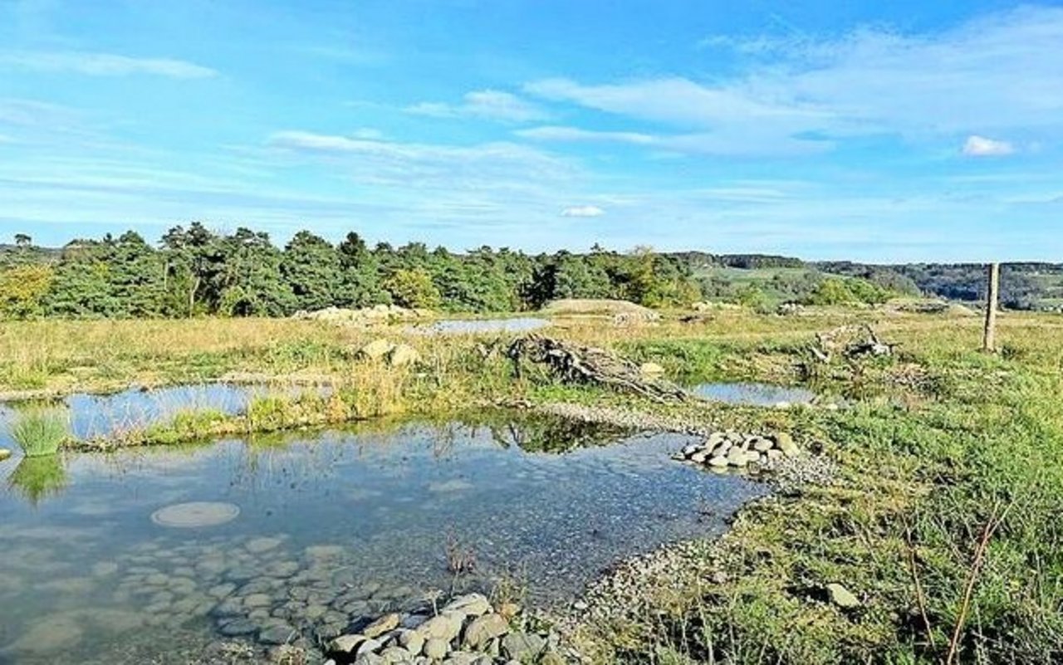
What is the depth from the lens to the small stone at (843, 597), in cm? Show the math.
Edges: (826, 584), (858, 607)
Real span across the view ≈ 30.9 cm
Span in the image = √((858 − 826)² + (607 − 584)²) = 39 px
Focal length ≈ 790 px
Depth = focal length × real span ÷ span in the image = 790 × 30.9 ÷ 39 = 625.9 cm
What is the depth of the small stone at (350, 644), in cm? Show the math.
Edges: (332, 640), (366, 640)
Real span across the view ≈ 25.4 cm
Span in the image = 366 − 332 = 34 px
Depth = focal length × real span ÷ span in the image = 790 × 25.4 ÷ 34 = 590.2 cm
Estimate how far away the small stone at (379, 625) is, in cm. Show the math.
Edges: (362, 633), (401, 616)
Real span across the view ≈ 32.6 cm
Span in the image = √((401 − 362)² + (633 − 616)²) = 43 px
Depth = focal length × real span ÷ span in the image = 790 × 32.6 ÷ 43 = 598.9 cm
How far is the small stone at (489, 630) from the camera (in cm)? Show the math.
Edges: (461, 643), (506, 620)
Real span across the view ≈ 37.1 cm
Span in the image = √((506 − 461)² + (643 − 620)²) = 51 px
Depth = focal length × real span ÷ span in the image = 790 × 37.1 ÷ 51 = 574.7 cm
